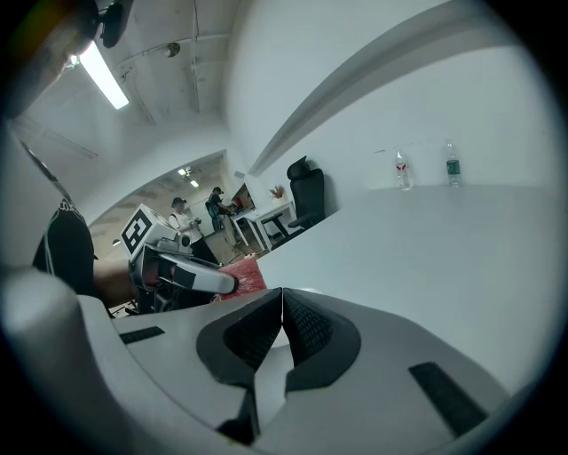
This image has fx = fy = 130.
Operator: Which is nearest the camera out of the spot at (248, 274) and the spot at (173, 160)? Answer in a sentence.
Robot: Between the spot at (248, 274) and the spot at (173, 160), the one closer to the camera is the spot at (248, 274).
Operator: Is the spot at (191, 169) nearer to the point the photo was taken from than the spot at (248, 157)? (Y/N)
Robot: N
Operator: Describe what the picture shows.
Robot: A fisheye view over a gripper's black fingers shows a white surface with two clear bottles, a second gripper-like device near a red object, and people, desks and a black office chair in a white room behind.
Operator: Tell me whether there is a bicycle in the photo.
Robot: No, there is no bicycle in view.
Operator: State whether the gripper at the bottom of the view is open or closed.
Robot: The gripper is closed, with its black fingertips meeting.
